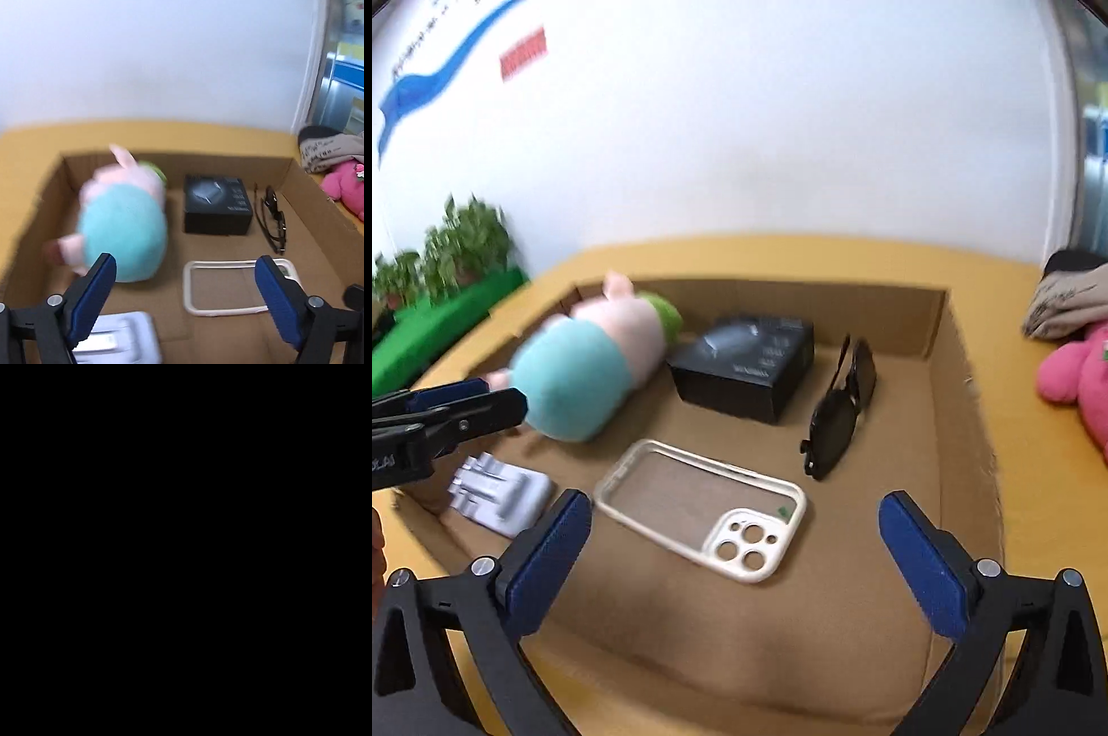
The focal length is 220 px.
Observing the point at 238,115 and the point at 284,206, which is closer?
the point at 284,206

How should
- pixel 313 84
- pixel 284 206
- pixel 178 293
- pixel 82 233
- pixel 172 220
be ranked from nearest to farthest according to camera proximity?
1. pixel 82 233
2. pixel 178 293
3. pixel 172 220
4. pixel 284 206
5. pixel 313 84

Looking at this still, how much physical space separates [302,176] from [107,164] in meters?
0.362

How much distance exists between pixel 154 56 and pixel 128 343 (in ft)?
2.640

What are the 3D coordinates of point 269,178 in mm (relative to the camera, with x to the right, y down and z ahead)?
(183, -9, 427)

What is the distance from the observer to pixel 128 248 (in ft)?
0.611

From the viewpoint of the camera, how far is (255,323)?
19.8 cm

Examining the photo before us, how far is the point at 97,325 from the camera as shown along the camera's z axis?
0.159m

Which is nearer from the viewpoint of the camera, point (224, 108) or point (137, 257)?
point (137, 257)

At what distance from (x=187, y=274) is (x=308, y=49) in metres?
1.036

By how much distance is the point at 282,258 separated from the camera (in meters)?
0.281

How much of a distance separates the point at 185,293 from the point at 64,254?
5.60 inches

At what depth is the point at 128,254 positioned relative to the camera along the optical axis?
0.613 feet

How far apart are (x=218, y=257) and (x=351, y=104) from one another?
92.8 centimetres

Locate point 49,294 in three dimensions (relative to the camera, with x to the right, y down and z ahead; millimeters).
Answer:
(-157, 129, 193)

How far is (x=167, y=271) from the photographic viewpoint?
0.831 ft

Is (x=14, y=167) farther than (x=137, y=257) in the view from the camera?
Yes

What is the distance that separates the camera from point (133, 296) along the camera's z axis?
0.216 metres

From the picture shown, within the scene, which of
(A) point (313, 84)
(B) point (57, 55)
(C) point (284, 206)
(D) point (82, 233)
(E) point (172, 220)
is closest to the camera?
(D) point (82, 233)

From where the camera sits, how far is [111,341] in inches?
5.82

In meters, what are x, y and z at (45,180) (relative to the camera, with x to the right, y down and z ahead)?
(-0.186, -0.005, 0.252)

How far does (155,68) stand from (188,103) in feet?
0.626

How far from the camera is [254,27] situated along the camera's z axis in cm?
66.0
